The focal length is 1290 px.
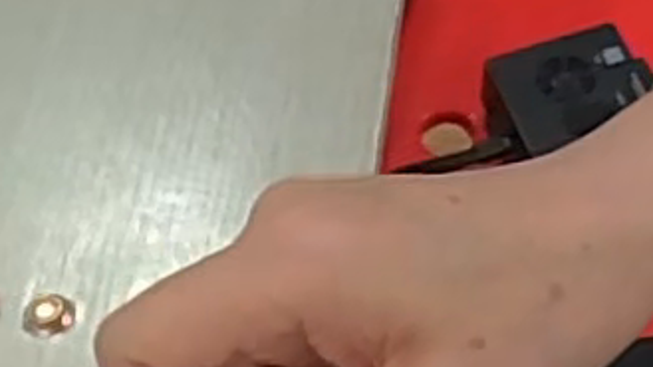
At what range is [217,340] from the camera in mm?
248

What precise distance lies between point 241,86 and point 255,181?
31 mm

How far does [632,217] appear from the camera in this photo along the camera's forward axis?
0.262 meters

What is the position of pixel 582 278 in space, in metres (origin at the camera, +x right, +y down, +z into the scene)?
(0.051, 0.019, 0.252)

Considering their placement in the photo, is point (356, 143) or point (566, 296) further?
point (356, 143)

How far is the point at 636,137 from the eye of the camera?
29.1cm

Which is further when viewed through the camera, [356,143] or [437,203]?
[356,143]

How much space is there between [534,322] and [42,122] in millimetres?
179

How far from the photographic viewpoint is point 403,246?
0.245 metres

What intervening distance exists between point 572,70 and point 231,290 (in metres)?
0.453

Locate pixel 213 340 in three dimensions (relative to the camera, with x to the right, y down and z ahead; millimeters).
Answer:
(-21, 30, 248)

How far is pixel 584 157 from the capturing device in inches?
11.20

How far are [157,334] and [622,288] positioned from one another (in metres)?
0.091

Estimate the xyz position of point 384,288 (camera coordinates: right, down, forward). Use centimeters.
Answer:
(1.1, 2.0, 24.1)

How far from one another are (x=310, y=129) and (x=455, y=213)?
0.110m

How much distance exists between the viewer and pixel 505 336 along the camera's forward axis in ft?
0.801

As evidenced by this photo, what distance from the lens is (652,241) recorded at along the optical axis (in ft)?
0.856

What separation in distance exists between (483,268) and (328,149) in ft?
0.374

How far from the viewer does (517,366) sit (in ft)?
0.800

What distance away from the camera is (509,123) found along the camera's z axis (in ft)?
2.186
